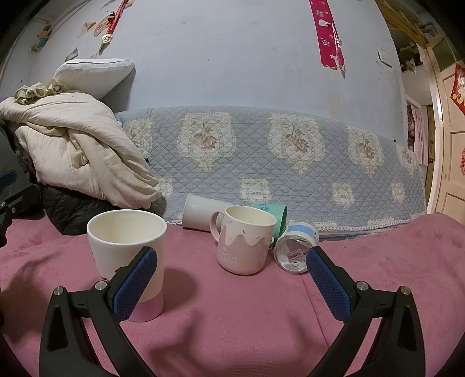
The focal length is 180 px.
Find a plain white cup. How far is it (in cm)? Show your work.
Position in the image: (199, 208)
Endpoints: (203, 230), (210, 198)
Apparent size = sqrt((210 - 203)^2 + (230 - 198)^2) = 33 px
True size ≈ 7.2 cm
Distance = focal length * true size / apparent size = 180 * 7.2 / 33 = 39.3 cm
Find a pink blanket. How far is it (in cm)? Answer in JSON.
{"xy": [223, 324], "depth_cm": 16.6}
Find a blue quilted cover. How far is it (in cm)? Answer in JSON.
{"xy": [339, 177], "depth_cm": 50.7}
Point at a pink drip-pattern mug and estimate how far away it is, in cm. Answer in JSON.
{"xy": [247, 228], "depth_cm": 23.8}
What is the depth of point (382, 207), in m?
0.476
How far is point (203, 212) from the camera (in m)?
0.378
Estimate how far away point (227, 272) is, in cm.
26.5
